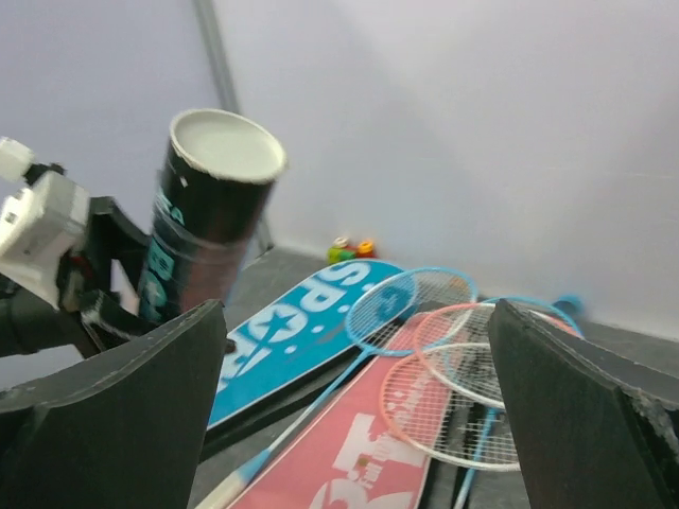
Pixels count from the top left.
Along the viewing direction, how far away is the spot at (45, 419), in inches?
2.6 in
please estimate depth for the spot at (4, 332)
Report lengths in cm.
30.3 cm
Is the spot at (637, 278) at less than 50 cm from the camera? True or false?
False
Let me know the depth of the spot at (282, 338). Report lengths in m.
0.773 m
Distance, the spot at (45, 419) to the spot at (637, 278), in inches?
30.1 in
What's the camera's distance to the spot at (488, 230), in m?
0.778 m
